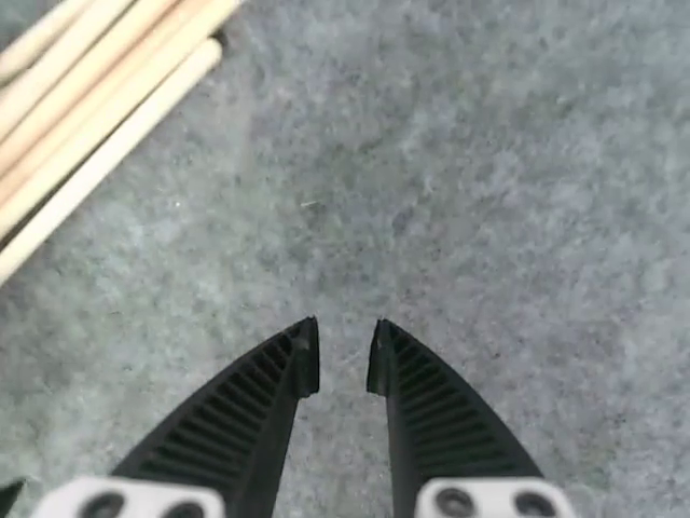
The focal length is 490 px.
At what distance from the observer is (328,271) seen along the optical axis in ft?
0.431

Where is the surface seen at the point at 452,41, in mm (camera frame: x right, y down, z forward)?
(26, -50, 115)

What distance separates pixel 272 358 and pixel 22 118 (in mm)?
89

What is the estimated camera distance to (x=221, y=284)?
135mm

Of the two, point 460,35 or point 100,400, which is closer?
point 460,35

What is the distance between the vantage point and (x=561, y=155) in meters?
0.119

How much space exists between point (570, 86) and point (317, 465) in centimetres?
12.3

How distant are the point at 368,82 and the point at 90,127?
0.071 metres

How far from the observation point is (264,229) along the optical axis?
0.427 ft

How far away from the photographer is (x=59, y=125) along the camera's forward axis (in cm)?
12.6

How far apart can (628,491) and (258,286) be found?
121 mm

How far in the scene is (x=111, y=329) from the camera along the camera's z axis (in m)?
0.141

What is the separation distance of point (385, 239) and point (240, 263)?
0.130 ft

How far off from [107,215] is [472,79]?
0.101m

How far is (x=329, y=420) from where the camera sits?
0.467ft

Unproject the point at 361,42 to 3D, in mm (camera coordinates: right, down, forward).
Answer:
(5, -51, 117)

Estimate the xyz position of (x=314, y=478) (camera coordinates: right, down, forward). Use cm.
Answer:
(-0.8, 6.7, 14.7)

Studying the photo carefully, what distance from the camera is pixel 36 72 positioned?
123mm

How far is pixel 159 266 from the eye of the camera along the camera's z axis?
0.443 ft
